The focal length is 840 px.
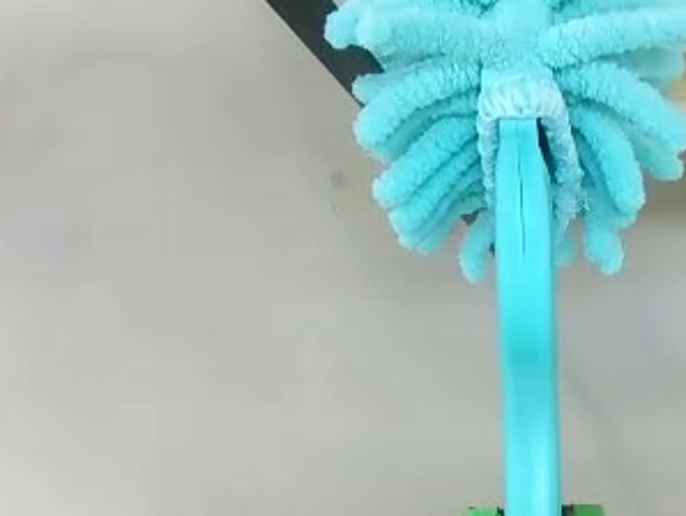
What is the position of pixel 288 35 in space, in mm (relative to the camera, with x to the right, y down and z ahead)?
(-30, -117, 433)

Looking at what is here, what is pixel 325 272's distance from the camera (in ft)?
1.32

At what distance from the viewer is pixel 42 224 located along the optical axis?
48.2 centimetres

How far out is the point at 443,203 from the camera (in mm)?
146

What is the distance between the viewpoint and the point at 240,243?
423mm

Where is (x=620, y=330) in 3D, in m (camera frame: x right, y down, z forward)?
(0.117, 0.030, 0.340)

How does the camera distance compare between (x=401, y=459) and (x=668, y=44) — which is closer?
(x=668, y=44)

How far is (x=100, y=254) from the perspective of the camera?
1.509 ft

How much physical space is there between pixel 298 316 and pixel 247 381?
41mm

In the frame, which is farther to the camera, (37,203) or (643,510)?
(37,203)

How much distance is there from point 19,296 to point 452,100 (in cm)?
40.6

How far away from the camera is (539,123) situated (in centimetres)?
13.3

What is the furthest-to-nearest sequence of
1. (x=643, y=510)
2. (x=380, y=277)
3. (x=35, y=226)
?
(x=35, y=226), (x=380, y=277), (x=643, y=510)

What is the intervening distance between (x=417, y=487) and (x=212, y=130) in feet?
0.70

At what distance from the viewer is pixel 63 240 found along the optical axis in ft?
1.55

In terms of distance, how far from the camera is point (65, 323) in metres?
0.46

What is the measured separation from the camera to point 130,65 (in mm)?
476

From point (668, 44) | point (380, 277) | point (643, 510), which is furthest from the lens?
point (380, 277)

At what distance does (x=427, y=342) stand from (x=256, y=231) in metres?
0.11

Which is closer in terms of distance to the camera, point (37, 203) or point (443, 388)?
point (443, 388)

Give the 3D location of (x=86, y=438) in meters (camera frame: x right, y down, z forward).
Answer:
(-0.144, 0.097, 0.445)

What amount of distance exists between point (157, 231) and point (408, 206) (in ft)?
1.05
